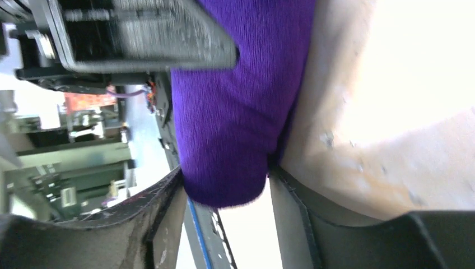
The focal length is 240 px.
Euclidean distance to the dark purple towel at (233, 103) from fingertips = 2 in
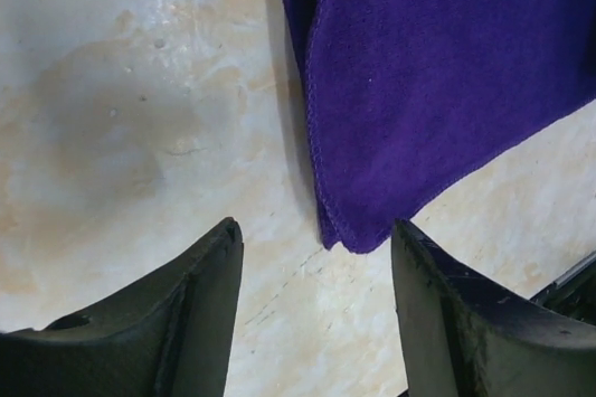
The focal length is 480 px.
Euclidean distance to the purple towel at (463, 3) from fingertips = 5 in
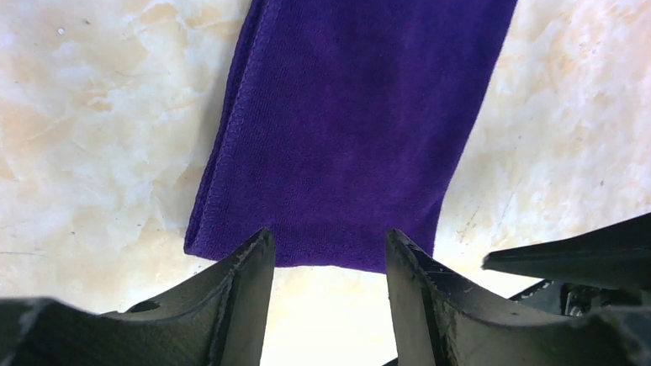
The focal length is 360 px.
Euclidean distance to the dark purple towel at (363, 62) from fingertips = 4 in
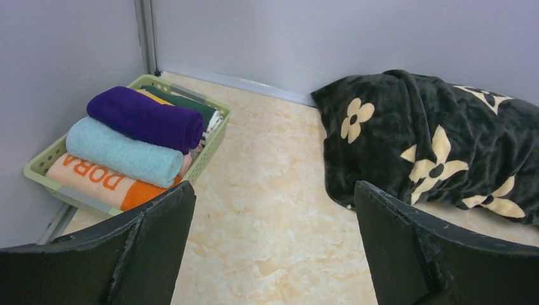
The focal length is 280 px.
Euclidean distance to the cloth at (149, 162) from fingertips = 12 in
